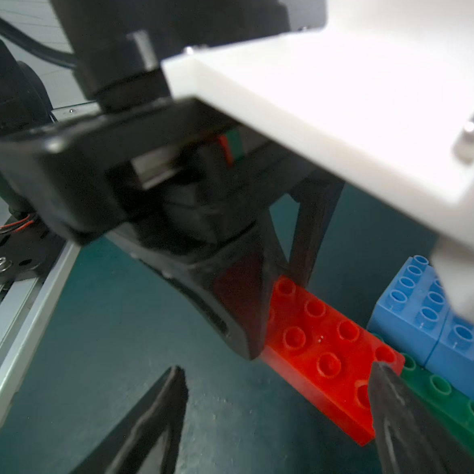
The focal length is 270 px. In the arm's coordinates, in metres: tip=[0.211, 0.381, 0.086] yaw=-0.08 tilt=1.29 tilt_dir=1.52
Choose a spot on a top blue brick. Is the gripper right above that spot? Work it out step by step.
Top blue brick: pixel (411, 306)
Going straight down, the gripper lands at: (287, 442)
Offset right in the image: about 0.071 m
Offset up in the image: about 0.048 m
Image right, in the arm's axes = (cos(yaw), sin(yaw)) = (cos(-0.08), sin(-0.08)) = (0.997, -0.080)
Image up, in the arm's axes = (-sin(yaw), cos(yaw)) = (0.080, 0.997)
Move = offset right * image right + offset up * image up = 0.071 * (0.997, -0.080) + 0.048 * (0.080, 0.997) = (0.075, 0.042) m
New position = tip + move = (0.211, 0.381) + (0.075, 0.042) = (0.286, 0.423) m
Length of the move = sqrt(0.075^2 + 0.042^2) = 0.086 m
Lined up (within 0.02 m)? 0.086 >= 0.02, so no
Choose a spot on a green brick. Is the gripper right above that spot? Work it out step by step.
Green brick: pixel (465, 417)
Going straight down, the gripper lands at: (287, 442)
Offset right in the image: about 0.086 m
Offset up in the image: about 0.004 m
Image right, in the arm's axes = (cos(yaw), sin(yaw)) = (cos(-0.08), sin(-0.08)) = (0.997, -0.080)
Image up, in the arm's axes = (-sin(yaw), cos(yaw)) = (0.080, 0.997)
Move = offset right * image right + offset up * image up = 0.086 * (0.997, -0.080) + 0.004 * (0.080, 0.997) = (0.086, -0.003) m
New position = tip + move = (0.211, 0.381) + (0.086, -0.003) = (0.297, 0.378) m
Length of the move = sqrt(0.086^2 + (-0.003)^2) = 0.086 m
Lined up (within 0.02 m)? 0.086 >= 0.02, so no
